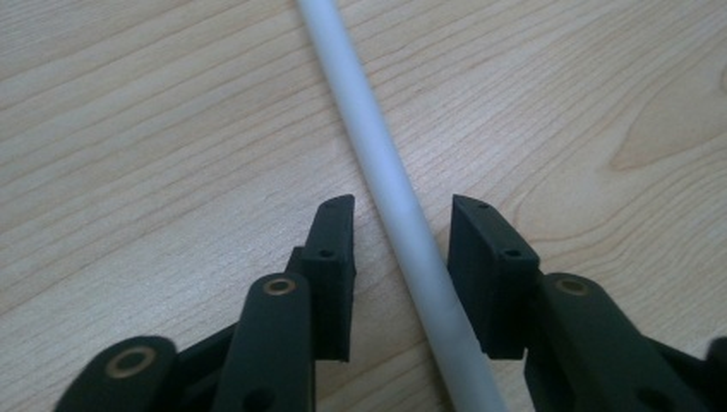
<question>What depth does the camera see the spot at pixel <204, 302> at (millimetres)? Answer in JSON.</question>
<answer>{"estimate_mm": 110}</answer>
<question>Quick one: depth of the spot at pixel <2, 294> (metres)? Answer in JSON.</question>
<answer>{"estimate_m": 0.108}</answer>
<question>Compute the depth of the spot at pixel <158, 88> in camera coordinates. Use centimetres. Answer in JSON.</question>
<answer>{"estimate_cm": 12.8}</answer>
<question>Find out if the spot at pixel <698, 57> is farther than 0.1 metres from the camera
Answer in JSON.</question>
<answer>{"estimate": true}</answer>
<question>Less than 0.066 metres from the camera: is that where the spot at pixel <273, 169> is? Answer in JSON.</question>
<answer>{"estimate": false}</answer>
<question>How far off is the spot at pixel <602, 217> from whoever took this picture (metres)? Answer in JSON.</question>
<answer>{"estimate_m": 0.123}</answer>
